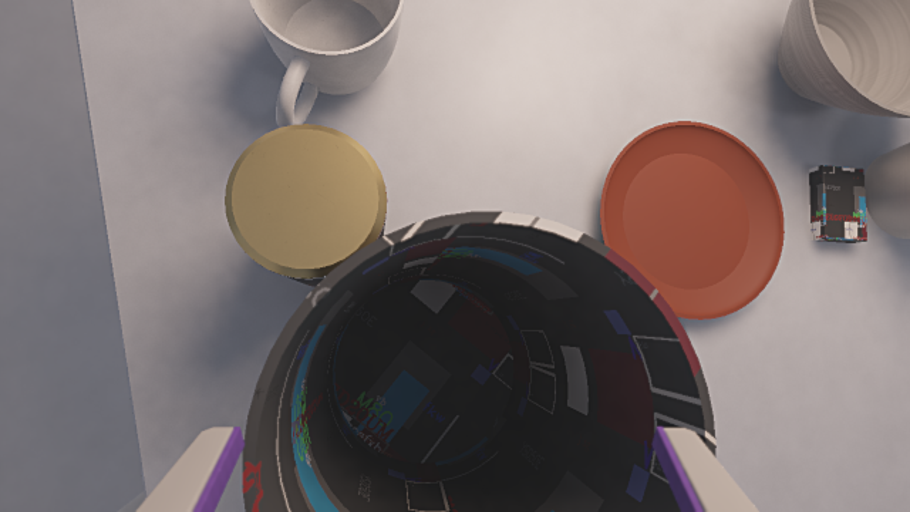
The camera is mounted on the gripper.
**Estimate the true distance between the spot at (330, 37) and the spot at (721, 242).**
About 0.325 m.

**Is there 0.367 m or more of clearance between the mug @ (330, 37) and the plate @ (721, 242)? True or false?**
False.

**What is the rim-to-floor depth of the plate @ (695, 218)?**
About 0.009 m.

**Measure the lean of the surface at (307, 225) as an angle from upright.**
About 90 deg.

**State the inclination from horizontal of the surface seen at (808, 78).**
About 59 deg.

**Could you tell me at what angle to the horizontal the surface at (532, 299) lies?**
About 88 deg.

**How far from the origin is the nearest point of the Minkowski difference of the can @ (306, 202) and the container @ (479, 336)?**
About 0.009 m.

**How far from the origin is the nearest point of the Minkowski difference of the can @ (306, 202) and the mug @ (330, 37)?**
About 0.023 m.

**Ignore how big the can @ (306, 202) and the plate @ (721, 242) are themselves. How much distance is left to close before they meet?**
About 0.153 m.

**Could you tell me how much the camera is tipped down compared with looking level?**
About 79 deg.

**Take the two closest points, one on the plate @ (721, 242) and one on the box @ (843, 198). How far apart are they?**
About 0.034 m.

